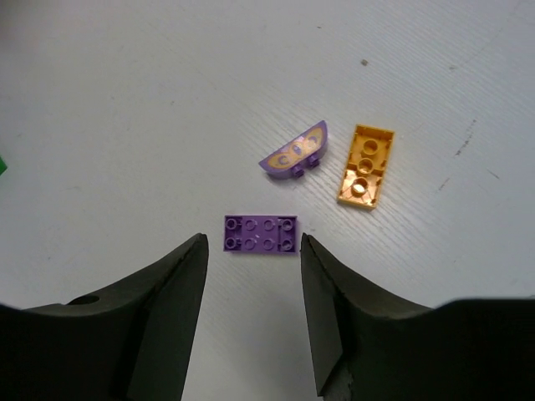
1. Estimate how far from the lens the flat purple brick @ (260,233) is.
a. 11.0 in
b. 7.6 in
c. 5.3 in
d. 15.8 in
a
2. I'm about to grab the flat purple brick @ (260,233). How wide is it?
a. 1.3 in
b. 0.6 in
a
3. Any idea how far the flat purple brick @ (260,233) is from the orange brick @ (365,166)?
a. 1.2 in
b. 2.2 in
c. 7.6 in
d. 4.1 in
d
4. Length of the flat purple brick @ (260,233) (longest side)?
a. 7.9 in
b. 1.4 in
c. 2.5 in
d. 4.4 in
c
